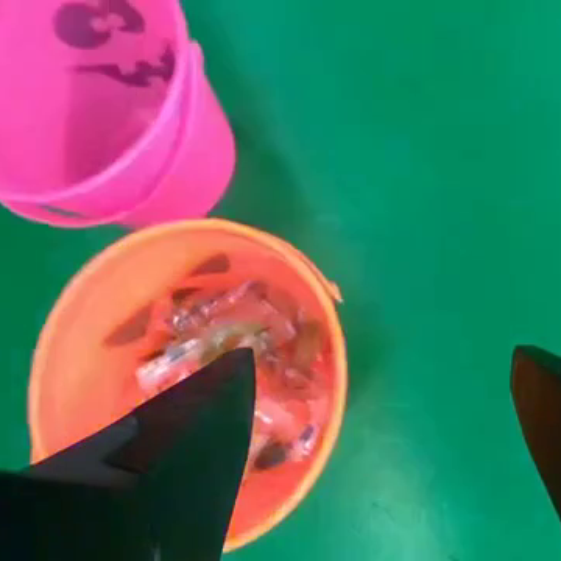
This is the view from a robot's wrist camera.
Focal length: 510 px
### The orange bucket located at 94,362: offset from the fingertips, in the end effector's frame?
0.140 meters left, then 0.076 meters down, then 0.135 meters forward.

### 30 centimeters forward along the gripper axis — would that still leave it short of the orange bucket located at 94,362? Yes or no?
No.

